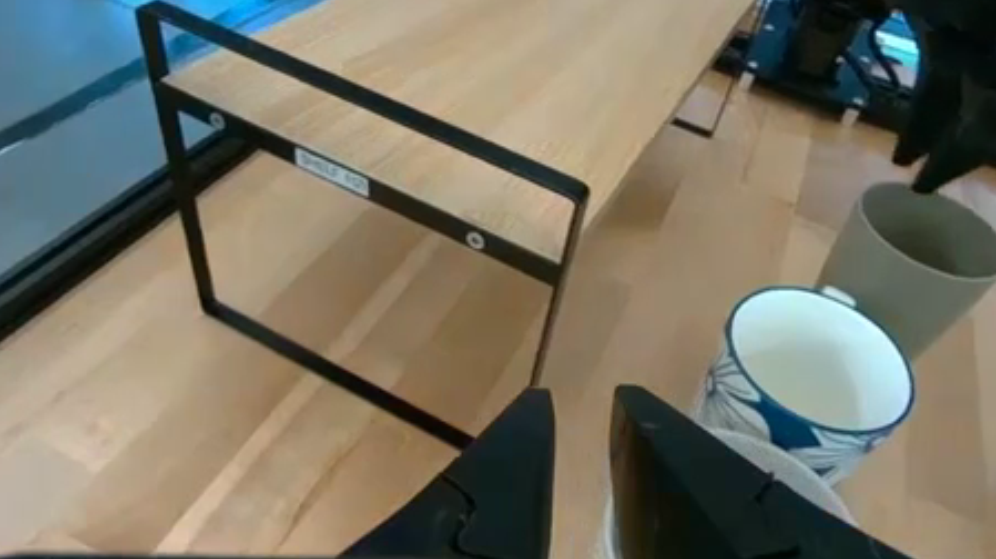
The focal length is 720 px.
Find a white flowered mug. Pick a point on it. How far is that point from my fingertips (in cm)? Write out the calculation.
Where the fingertips would meet: at (585, 422), depth ≈ 11.0 cm
White flowered mug: at (810, 389), depth ≈ 30.6 cm
Ahead = object depth - fingertip depth = 30.6 - 11.0 = 19.6 cm
Right of the fingertips ≈ 11.5 cm
Down from the fingertips ≈ 2.1 cm
Straight-line distance = √(ahead² + right² + down²) = √(19.6² + 11.5² + 2.1²) = 22.8 cm
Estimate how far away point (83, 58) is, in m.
2.04
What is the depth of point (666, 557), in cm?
7.7
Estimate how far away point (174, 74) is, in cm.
31.6
